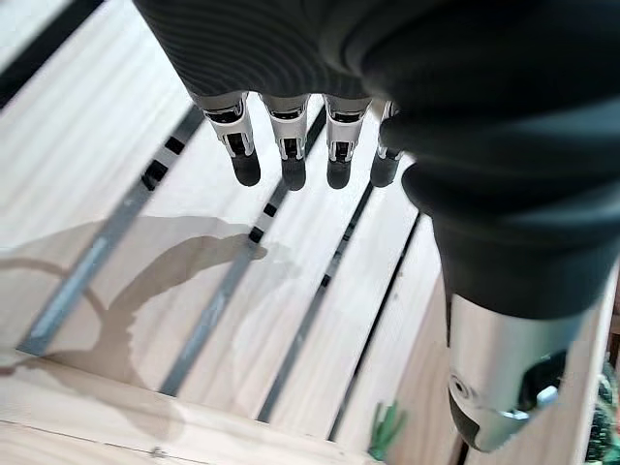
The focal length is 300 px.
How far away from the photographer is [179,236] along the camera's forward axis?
0.177m

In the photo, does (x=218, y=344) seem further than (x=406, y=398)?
No

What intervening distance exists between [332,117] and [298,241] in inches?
3.95

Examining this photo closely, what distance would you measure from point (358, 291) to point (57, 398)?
193 mm

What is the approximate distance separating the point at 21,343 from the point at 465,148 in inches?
7.47

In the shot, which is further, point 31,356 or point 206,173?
point 206,173

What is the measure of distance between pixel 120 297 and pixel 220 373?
7.6 cm

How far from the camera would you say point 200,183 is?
0.603 ft

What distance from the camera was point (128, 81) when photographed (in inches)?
6.37

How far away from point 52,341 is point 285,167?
142 mm

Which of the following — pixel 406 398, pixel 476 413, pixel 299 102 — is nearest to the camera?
pixel 476 413

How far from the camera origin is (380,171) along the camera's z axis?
0.549 feet

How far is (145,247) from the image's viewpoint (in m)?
0.167

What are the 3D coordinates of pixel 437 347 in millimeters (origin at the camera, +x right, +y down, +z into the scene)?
(115, 92, 288)

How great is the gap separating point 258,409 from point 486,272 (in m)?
0.199

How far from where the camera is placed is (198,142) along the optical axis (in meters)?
0.184

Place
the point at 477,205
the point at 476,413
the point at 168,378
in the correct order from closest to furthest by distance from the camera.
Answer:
the point at 477,205, the point at 476,413, the point at 168,378

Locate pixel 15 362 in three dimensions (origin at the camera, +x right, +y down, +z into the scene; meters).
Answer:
(-0.134, 0.050, 0.134)

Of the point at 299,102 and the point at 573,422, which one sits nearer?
the point at 299,102

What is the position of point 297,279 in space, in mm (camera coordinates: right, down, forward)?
(-13, 21, 221)

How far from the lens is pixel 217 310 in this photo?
0.625 feet

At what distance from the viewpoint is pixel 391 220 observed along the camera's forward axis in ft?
0.882

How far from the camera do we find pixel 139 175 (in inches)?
6.54
